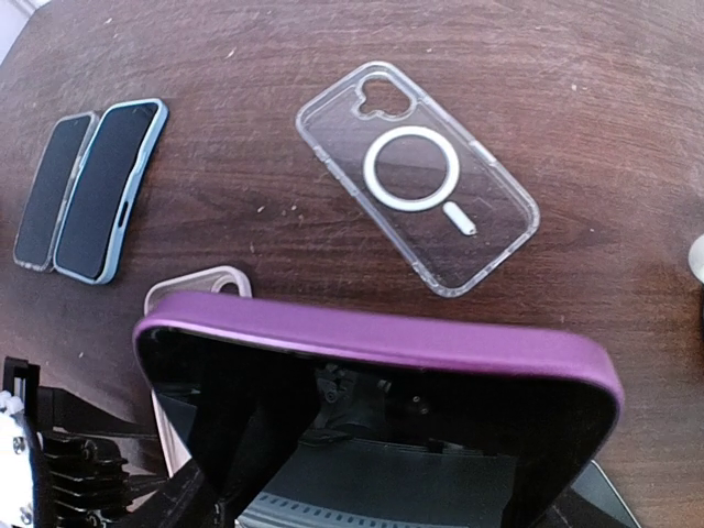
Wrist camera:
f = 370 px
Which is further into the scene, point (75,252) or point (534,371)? point (75,252)
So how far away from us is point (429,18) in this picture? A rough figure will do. 243 mm
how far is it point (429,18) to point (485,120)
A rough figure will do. 106 mm
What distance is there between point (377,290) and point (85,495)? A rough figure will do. 166 mm
